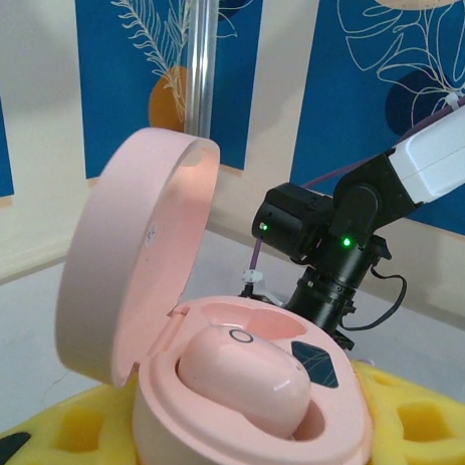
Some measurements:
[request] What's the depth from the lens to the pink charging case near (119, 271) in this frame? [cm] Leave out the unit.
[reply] 6.5
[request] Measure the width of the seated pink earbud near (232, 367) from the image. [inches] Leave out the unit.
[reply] 0.6
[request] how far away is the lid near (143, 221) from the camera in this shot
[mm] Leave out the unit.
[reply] 66
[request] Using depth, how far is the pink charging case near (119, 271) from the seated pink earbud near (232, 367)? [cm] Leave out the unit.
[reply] 2.5
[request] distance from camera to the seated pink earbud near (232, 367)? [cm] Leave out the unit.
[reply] 6.8
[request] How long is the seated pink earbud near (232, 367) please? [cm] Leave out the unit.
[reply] 2.4
